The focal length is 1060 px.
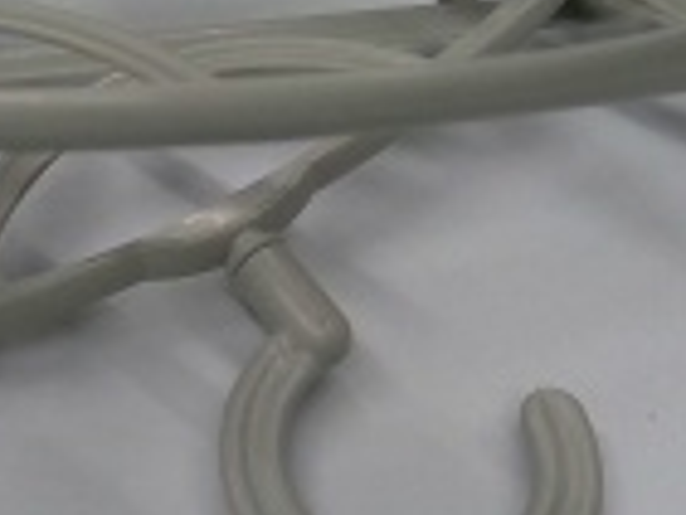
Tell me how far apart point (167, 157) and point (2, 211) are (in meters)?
0.042

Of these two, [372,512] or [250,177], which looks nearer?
[372,512]

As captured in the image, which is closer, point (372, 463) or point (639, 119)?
point (372, 463)

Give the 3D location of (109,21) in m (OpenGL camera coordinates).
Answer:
(-0.064, 0.064, -0.285)

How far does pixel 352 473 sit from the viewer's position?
196mm

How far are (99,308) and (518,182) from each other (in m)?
0.100

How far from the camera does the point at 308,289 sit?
0.207 metres

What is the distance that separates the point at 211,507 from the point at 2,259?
76 millimetres

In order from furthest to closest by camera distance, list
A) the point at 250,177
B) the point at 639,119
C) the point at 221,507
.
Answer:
the point at 639,119 > the point at 250,177 > the point at 221,507

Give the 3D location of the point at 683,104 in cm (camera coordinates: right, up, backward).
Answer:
(7.9, 3.6, -27.8)

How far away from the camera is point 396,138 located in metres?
0.261

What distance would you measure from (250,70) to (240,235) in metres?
0.060

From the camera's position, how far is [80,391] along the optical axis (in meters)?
0.201

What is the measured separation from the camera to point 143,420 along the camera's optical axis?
0.651 feet

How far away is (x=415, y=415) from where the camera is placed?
0.206 meters

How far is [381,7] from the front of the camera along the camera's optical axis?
299mm

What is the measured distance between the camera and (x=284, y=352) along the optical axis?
7.97 inches
